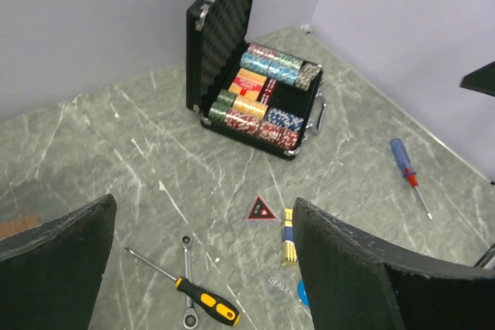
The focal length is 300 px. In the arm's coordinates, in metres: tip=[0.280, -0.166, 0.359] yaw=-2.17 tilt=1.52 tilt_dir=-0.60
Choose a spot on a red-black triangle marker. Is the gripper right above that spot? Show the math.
Red-black triangle marker: at (260, 213)
Going straight down, the gripper lands at: (184, 317)
Offset right in the picture ≈ 0.122 m
Offset up in the picture ≈ 0.171 m
Picture right, in the arm's axes = (cos(yaw), sin(yaw)) = (cos(-2.17), sin(-2.17)) = (-0.564, -0.826)
Picture up, in the arm's axes = (-sin(yaw), cos(yaw)) = (0.826, -0.564)
Move = offset right · picture right + offset up · picture up = 0.122 · (-0.564, -0.826) + 0.171 · (0.826, -0.564) = (0.072, -0.197) m
New position = tip + move = (0.280, -0.166) + (0.072, -0.197) = (0.352, -0.363) m
Distance to move = √(0.072² + (-0.197)²) = 0.210 m
Lined up (within 0.02 m)? 0.210 ≥ 0.02, so no
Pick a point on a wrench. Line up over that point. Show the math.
Wrench: at (185, 240)
Going straight down, the gripper lands at: (184, 317)
Offset right in the picture ≈ -0.007 m
Offset up in the picture ≈ 0.115 m
Picture right, in the arm's axes = (cos(yaw), sin(yaw)) = (cos(-2.17), sin(-2.17)) = (-0.564, -0.826)
Picture up, in the arm's axes = (-sin(yaw), cos(yaw)) = (0.826, -0.564)
Move = offset right · picture right + offset up · picture up = -0.007 · (-0.564, -0.826) + 0.115 · (0.826, -0.564) = (0.099, -0.059) m
New position = tip + move = (0.280, -0.166) + (0.099, -0.059) = (0.379, -0.225) m
Distance to move = √(0.099² + (-0.059)²) = 0.115 m
Already lined up (within 0.02 m)? 0.115 ≥ 0.02, so no
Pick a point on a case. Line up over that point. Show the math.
Case: at (217, 17)
Going straight down, the gripper lands at: (184, 317)
Offset right in the picture ≈ 0.017 m
Offset up in the picture ≈ 0.418 m
Picture right, in the arm's axes = (cos(yaw), sin(yaw)) = (cos(-2.17), sin(-2.17)) = (-0.564, -0.826)
Picture up, in the arm's axes = (-sin(yaw), cos(yaw)) = (0.826, -0.564)
Move = offset right · picture right + offset up · picture up = 0.017 · (-0.564, -0.826) + 0.418 · (0.826, -0.564) = (0.336, -0.250) m
New position = tip + move = (0.280, -0.166) + (0.336, -0.250) = (0.616, -0.416) m
Distance to move = √(0.336² + (-0.250)²) = 0.419 m
Already lined up (within 0.02 m)? 0.419 ≥ 0.02, so no
